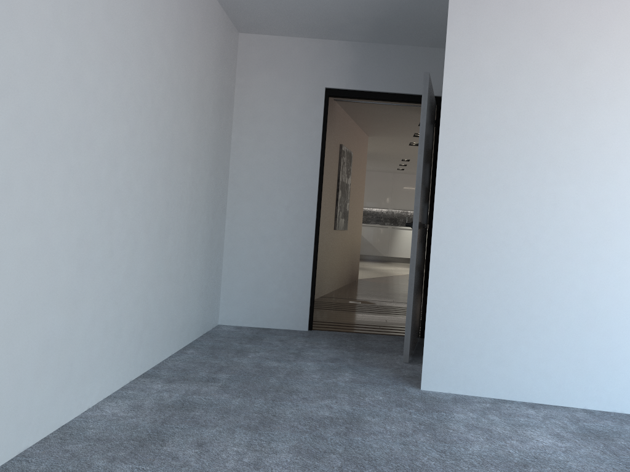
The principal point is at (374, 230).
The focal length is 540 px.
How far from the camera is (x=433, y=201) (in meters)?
4.67

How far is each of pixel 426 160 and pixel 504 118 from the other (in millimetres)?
1040

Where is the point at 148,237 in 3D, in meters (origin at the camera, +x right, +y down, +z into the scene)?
(-1.26, 0.04, 3.02)

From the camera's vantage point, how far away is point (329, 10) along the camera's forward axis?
3.98 metres

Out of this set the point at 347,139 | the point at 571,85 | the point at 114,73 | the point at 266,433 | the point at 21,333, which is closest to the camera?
the point at 21,333

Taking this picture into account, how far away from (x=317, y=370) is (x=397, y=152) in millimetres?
8095

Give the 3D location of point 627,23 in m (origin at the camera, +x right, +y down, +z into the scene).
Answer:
(1.40, -1.15, 3.00)

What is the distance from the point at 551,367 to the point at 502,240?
2.50ft

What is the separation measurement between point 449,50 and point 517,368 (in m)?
1.87

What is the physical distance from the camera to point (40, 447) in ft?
6.76

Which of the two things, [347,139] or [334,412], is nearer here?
[334,412]

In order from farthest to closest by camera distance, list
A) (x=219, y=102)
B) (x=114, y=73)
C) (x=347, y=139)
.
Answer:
(x=347, y=139) → (x=219, y=102) → (x=114, y=73)

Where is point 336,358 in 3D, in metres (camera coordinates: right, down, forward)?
(-0.26, 0.89, 3.75)

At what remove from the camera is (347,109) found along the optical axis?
7.36m

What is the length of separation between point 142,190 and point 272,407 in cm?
133

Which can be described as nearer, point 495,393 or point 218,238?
point 495,393

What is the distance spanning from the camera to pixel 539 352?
3063 mm

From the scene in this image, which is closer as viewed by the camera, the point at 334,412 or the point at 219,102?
the point at 334,412

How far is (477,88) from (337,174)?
4319 mm

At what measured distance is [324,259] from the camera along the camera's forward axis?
6926 mm

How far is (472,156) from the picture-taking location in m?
3.12

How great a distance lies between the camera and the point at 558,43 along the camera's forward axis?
3056 mm

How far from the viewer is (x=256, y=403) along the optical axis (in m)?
2.72
